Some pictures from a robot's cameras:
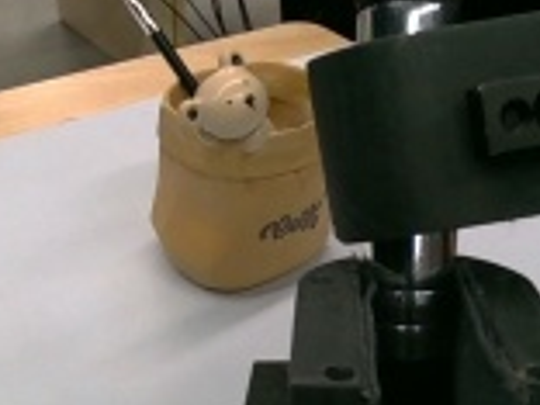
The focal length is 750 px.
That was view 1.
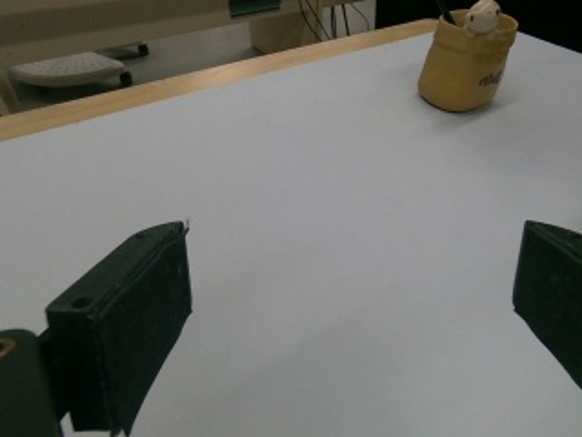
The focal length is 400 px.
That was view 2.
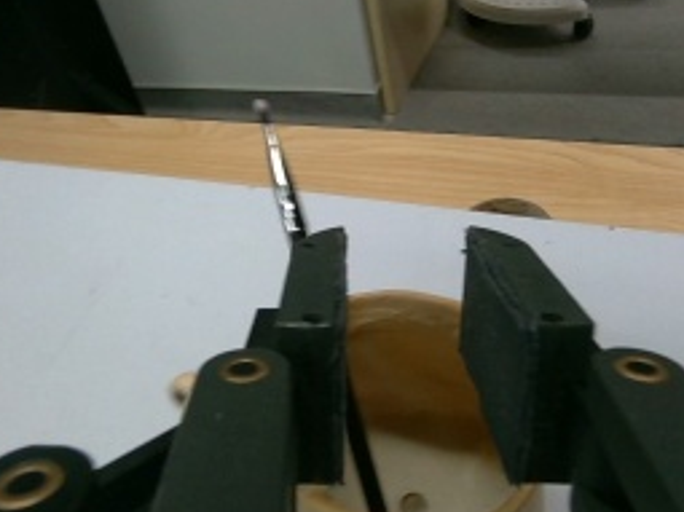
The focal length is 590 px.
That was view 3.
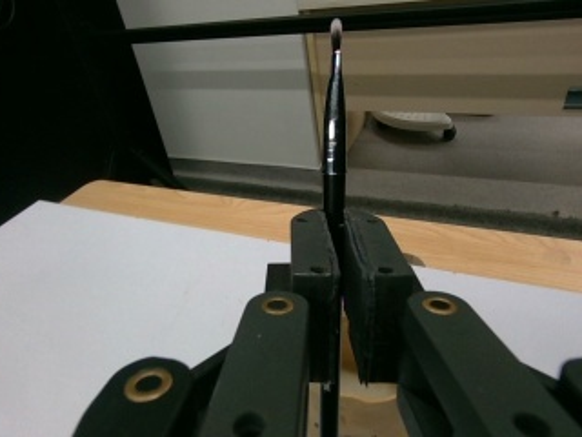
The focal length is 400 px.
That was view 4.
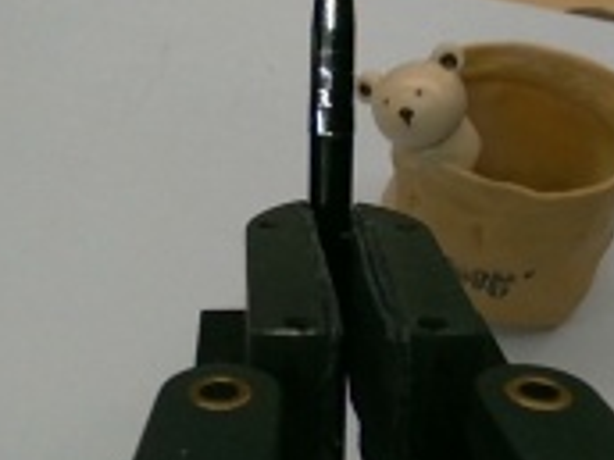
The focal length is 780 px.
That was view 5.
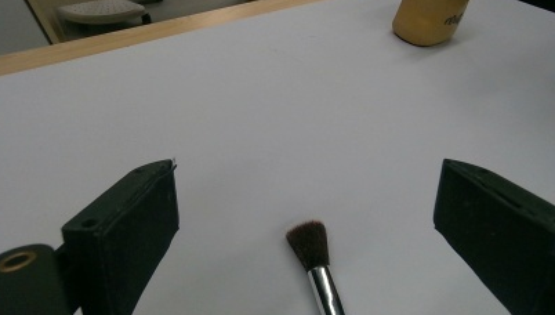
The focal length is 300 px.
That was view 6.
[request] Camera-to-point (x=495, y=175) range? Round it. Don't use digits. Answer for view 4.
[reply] one hundred fifty-five centimetres
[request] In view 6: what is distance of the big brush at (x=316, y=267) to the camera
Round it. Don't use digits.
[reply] eighteen centimetres
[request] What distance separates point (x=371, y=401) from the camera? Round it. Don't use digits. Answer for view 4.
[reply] twenty-one centimetres
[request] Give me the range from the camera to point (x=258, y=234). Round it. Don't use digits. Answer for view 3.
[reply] thirty-two centimetres
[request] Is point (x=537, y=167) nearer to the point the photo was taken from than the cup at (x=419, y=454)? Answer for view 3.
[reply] no
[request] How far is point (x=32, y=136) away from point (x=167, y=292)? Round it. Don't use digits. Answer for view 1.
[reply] sixteen centimetres
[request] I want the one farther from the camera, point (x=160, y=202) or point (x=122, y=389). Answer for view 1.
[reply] point (x=160, y=202)
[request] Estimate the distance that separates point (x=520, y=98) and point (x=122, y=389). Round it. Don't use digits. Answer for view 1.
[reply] twenty-five centimetres
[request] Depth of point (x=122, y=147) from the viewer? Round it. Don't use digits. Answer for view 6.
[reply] twenty-five centimetres
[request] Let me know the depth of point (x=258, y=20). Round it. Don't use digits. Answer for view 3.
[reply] one hundred forty-six centimetres
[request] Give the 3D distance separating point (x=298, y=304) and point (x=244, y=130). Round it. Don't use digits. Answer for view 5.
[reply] twenty-nine centimetres
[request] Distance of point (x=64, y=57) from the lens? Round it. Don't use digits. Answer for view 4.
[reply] one hundred forty centimetres
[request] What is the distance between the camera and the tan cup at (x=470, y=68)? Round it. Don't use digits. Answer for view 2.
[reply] thirty-six centimetres
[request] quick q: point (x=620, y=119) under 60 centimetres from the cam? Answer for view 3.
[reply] no
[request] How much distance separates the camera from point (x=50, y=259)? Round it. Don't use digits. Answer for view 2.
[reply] twenty-six centimetres
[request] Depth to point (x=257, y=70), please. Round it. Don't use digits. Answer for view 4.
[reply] one hundred forty-seven centimetres
